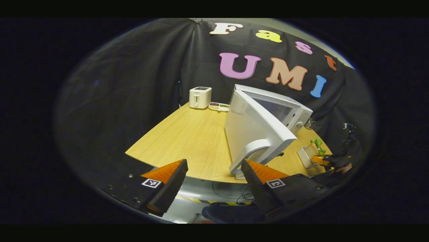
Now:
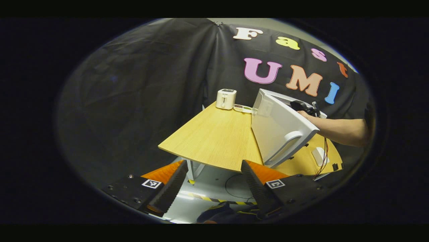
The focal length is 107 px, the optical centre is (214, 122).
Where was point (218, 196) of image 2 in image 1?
[206, 197]
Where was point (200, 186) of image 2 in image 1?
[187, 188]
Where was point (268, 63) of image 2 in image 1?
[246, 57]
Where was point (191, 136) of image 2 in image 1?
[156, 142]
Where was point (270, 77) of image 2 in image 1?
[248, 71]
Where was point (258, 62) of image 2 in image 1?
[235, 56]
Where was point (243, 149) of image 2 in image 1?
[212, 154]
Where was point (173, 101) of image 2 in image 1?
[144, 103]
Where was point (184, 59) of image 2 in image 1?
[154, 59]
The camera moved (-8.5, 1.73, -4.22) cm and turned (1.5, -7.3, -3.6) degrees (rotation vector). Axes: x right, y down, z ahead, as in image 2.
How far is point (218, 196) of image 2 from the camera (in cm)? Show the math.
Match in image 1: (206, 197)
Lens distortion: too large to triangulate
Depth: about 82.2 cm
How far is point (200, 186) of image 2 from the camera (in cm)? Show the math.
Match in image 1: (187, 188)
Lens distortion: too large to triangulate
Depth: about 90.9 cm
